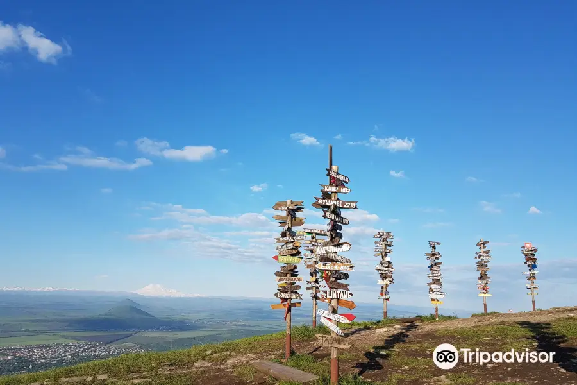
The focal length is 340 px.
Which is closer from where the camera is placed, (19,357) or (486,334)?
(486,334)

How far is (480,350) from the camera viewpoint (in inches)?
741

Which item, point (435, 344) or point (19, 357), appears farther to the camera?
point (19, 357)

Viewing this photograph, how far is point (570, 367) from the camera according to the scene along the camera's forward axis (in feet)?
48.7

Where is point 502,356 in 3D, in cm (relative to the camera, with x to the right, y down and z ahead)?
(1089, 832, 1741)

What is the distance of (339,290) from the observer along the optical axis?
44.9 ft

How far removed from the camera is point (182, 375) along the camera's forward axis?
17.9 m

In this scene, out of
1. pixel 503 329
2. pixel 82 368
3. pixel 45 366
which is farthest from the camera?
pixel 45 366

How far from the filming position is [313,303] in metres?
33.1

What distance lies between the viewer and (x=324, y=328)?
27.2m

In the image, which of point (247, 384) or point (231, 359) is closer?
point (247, 384)

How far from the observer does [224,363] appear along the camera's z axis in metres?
20.2

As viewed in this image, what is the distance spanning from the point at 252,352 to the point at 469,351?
1298 cm

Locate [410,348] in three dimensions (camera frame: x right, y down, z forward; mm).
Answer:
(7440, 9470, 20875)

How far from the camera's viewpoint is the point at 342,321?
44.0 ft

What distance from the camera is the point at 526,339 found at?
68.2ft

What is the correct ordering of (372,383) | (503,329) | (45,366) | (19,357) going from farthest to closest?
(19,357) > (45,366) > (503,329) > (372,383)

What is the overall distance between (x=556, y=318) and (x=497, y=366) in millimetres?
16652

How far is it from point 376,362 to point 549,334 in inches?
488

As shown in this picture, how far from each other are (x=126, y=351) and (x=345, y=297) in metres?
78.8

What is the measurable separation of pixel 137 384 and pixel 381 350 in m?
13.6

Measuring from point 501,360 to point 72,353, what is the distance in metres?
74.3

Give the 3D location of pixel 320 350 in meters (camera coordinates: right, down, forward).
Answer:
(2.02, 10.00, 21.77)
